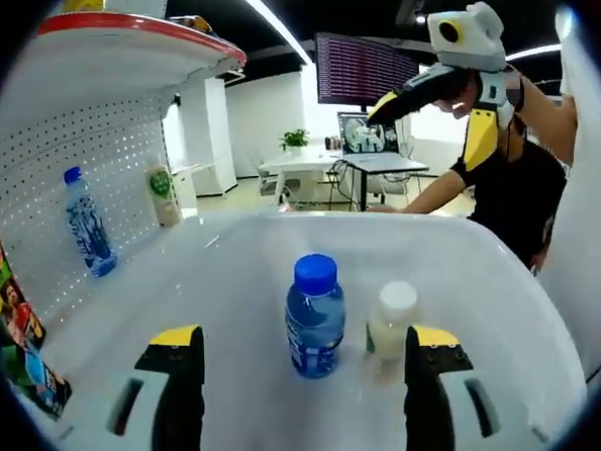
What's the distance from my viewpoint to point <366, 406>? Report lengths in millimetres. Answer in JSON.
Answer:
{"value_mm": 205}
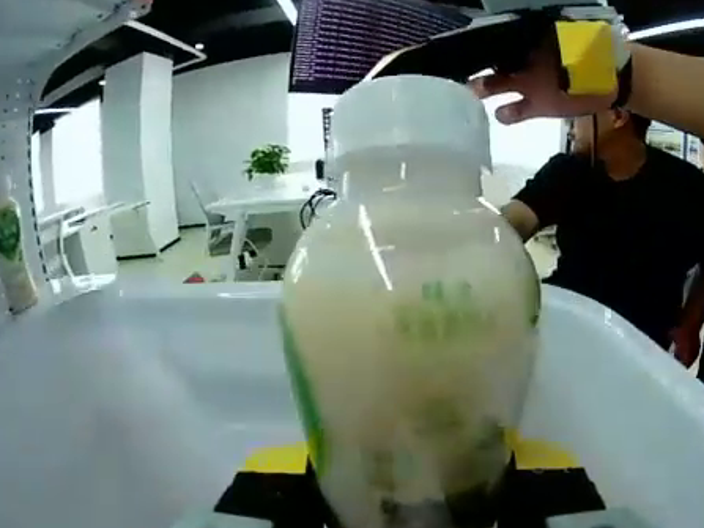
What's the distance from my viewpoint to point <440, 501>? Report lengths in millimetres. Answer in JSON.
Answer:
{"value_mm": 58}
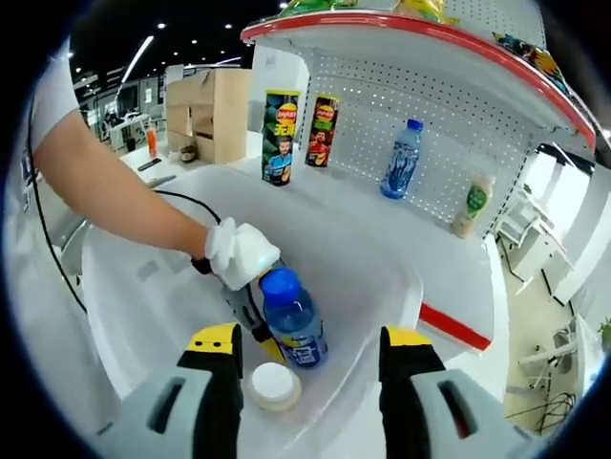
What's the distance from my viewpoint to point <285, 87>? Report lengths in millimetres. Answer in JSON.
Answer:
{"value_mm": 2458}
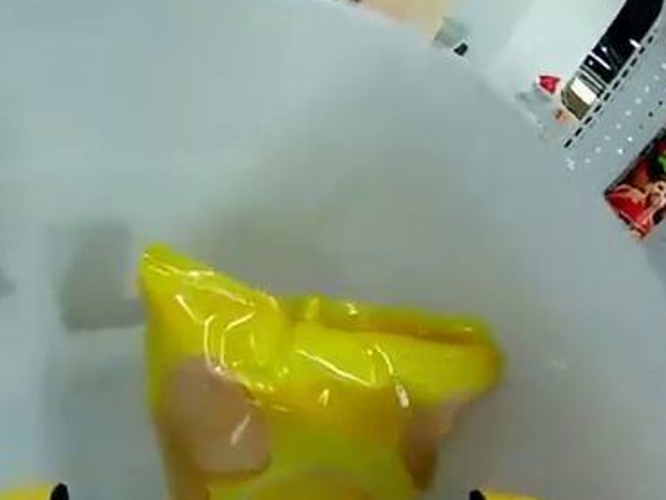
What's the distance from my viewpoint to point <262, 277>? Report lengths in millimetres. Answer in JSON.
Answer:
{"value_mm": 204}
